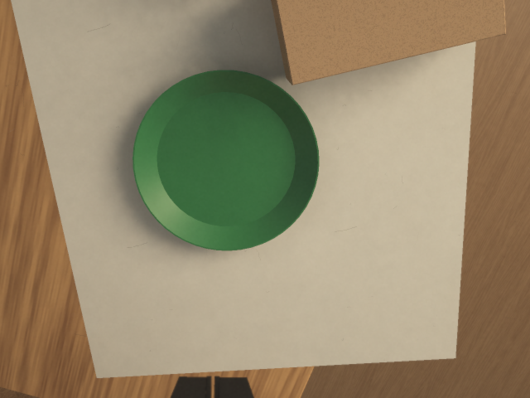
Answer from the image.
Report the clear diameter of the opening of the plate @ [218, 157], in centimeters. 17.0
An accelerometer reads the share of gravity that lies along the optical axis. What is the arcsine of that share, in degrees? 71
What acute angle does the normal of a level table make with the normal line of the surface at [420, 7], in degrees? 0
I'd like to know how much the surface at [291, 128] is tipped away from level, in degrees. 33
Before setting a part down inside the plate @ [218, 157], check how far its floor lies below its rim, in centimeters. 1.3
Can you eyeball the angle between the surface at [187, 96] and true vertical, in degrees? 56
